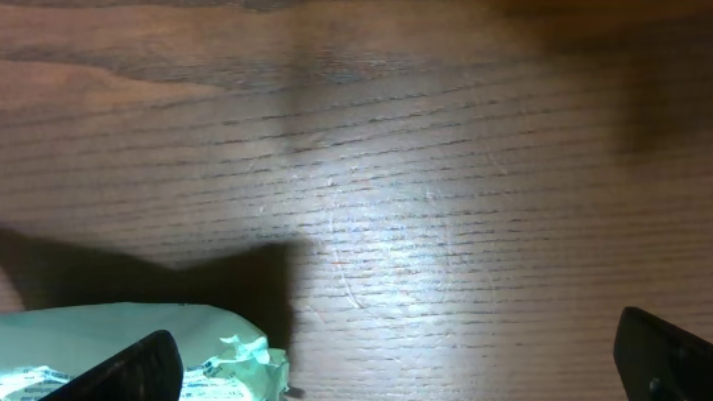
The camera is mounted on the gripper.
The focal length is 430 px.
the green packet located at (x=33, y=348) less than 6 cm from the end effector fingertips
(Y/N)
N

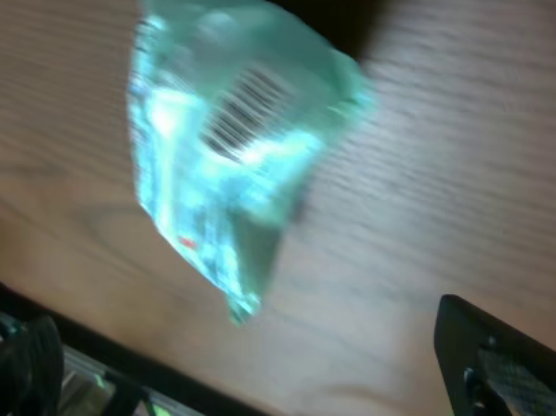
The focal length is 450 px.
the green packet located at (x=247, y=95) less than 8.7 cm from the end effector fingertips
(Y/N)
Y

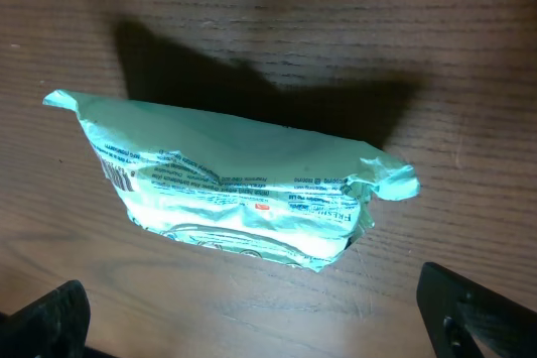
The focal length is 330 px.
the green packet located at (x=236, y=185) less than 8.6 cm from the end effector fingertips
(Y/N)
Y

